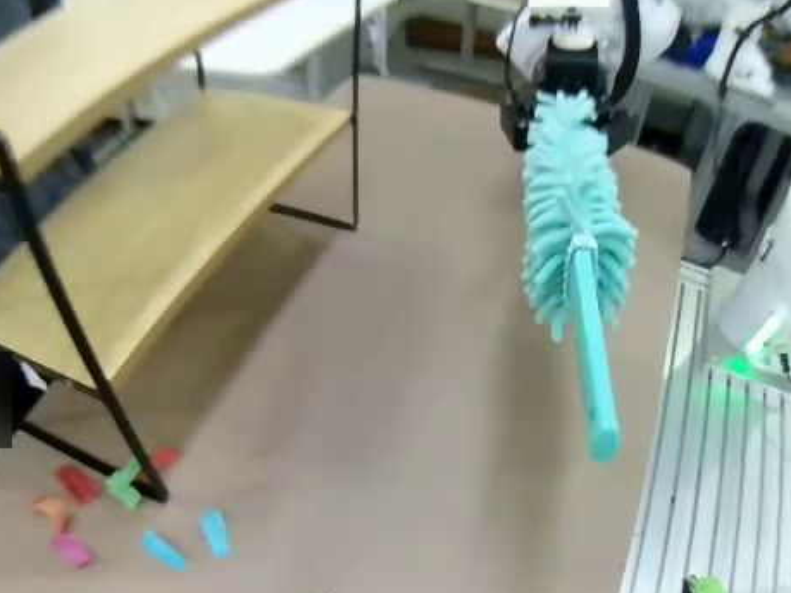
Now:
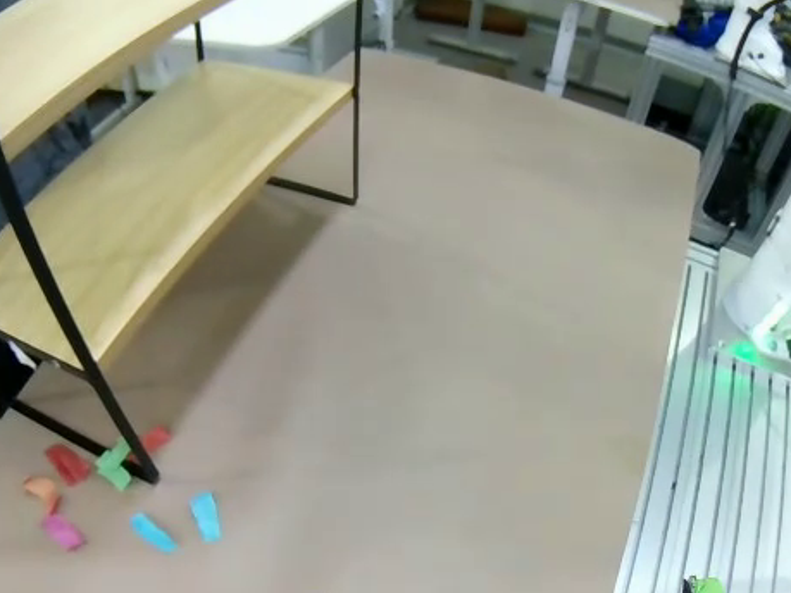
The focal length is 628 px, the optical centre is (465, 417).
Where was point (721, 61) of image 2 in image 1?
[710, 81]
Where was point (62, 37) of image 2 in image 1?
[75, 63]
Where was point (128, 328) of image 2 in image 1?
[140, 348]
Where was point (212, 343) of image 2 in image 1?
[218, 366]
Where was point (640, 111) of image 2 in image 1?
[631, 132]
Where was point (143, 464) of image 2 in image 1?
[153, 483]
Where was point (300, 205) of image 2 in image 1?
[301, 232]
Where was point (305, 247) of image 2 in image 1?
[307, 271]
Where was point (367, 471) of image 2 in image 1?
[373, 488]
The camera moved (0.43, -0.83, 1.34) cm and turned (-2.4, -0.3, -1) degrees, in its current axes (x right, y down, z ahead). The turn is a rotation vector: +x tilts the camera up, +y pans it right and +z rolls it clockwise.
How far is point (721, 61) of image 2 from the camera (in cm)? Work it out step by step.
Same point in image 1: (710, 81)
Lens distortion: too large to triangulate
Estimated depth ≈ 157.1 cm
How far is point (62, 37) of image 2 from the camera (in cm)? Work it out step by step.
Same point in image 1: (75, 63)
Lens distortion: too large to triangulate
Estimated depth ≈ 27.3 cm
